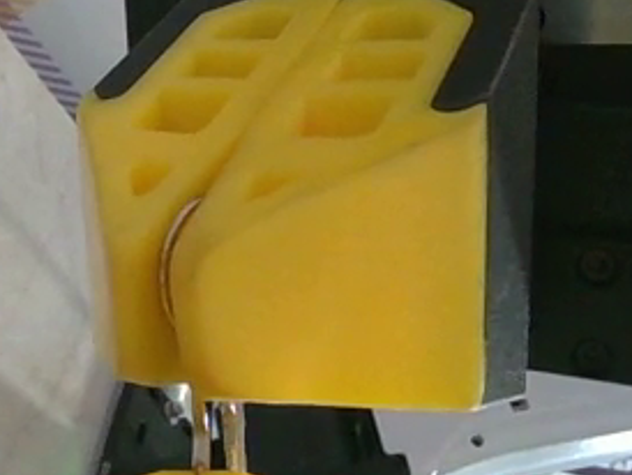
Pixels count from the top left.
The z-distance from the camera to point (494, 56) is 10.3 cm.
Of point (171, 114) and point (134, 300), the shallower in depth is point (134, 300).
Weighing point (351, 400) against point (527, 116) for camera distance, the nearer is point (351, 400).
